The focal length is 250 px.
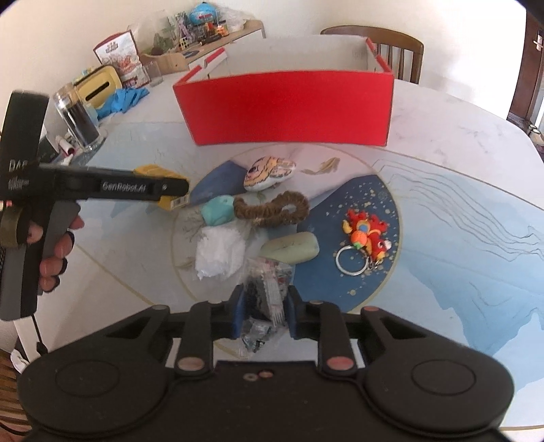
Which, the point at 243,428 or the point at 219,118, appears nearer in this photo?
the point at 243,428

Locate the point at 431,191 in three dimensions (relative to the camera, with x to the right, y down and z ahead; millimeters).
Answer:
(192, -46, 247)

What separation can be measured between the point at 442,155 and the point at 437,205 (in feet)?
0.342

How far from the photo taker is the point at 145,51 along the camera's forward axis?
0.742 meters

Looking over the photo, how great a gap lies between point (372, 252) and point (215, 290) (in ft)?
0.476

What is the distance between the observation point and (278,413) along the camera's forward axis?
0.042m

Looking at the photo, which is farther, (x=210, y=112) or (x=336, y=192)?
(x=210, y=112)

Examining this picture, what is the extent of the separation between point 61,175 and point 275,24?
130.1cm

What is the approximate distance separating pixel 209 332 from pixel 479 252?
0.266 metres

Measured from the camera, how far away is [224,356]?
184 millimetres

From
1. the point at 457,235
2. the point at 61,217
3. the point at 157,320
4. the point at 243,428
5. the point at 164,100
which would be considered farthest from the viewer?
the point at 164,100

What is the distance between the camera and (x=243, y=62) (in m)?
0.415

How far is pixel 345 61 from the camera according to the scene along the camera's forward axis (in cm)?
37.4

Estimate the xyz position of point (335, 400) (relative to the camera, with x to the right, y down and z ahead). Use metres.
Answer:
(0.015, 0.037, 0.044)

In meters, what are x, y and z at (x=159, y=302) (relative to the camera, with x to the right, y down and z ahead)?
(-0.104, 0.069, 0.224)

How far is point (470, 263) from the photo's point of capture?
188 mm

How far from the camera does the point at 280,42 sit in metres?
0.373

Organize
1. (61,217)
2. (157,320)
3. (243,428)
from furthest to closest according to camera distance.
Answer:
(61,217) > (157,320) > (243,428)

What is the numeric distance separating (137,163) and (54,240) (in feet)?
0.863

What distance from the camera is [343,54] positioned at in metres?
0.365

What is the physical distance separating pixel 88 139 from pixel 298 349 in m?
0.609

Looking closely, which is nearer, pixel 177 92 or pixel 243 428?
pixel 243 428

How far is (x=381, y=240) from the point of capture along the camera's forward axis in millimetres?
213
